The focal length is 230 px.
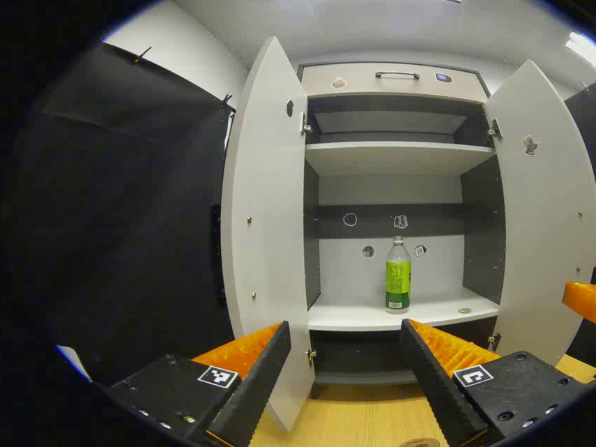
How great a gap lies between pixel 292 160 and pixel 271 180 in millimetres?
106

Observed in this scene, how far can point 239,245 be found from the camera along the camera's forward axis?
0.224 m

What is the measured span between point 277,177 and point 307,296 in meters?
0.337

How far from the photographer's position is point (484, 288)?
0.413 metres

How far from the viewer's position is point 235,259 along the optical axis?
0.213 metres

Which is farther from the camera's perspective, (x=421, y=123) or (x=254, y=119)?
(x=421, y=123)

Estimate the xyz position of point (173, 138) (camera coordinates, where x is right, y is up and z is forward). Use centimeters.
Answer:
(-54.6, 39.3, 77.5)

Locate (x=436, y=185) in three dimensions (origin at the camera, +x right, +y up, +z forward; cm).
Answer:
(43.8, 14.5, 60.8)

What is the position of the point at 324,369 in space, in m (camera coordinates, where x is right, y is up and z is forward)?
(0.043, -0.420, 0.450)

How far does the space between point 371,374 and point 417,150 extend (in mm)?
620

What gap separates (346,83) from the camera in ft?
1.428

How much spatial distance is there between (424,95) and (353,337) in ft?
2.646

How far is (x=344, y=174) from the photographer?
2.178 ft

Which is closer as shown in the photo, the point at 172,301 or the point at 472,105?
the point at 472,105

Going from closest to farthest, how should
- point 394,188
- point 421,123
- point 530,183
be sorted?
point 530,183
point 421,123
point 394,188

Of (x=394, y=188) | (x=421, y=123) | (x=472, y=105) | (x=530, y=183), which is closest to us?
(x=530, y=183)

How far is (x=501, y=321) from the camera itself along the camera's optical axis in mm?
290

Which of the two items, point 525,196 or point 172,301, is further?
point 172,301

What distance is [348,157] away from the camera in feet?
1.687

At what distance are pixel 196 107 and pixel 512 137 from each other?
117.1cm

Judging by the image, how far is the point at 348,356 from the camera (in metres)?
0.502

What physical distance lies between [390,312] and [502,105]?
24.41 inches

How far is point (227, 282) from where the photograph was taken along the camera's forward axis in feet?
0.687
